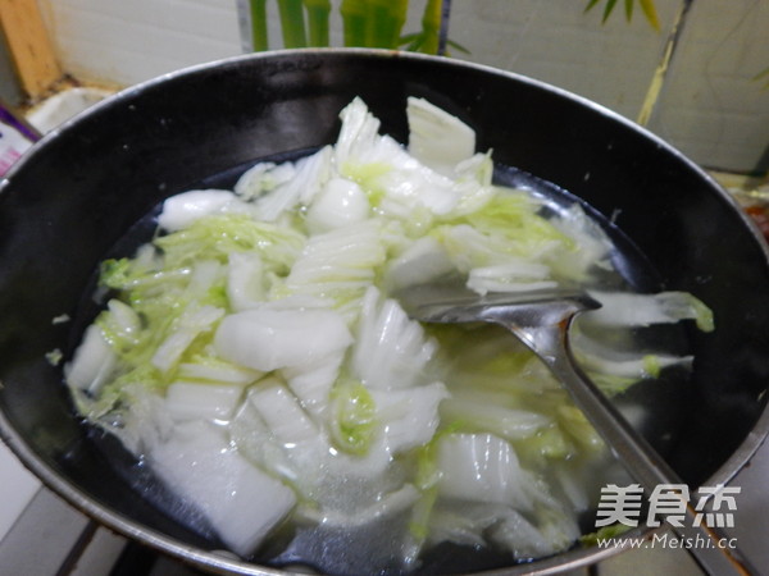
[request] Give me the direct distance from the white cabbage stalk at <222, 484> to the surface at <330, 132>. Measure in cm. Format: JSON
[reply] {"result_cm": 20.8}
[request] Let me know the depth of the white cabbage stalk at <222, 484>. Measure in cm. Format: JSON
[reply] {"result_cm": 32.6}
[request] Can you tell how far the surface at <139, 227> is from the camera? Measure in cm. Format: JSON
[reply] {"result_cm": 42.8}
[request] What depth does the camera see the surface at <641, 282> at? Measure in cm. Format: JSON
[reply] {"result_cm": 42.4}
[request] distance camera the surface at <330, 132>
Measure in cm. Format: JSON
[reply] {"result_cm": 46.4}
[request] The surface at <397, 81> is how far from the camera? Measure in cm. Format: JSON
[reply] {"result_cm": 44.3}
